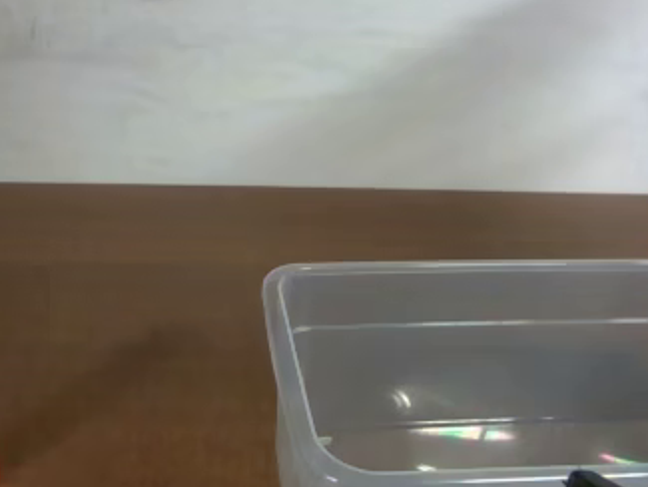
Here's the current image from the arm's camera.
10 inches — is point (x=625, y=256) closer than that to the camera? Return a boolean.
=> false
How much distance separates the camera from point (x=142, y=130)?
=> 23.3 inches
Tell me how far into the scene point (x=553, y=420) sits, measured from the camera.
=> 14.7 inches
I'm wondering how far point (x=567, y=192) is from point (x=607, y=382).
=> 14.1 inches
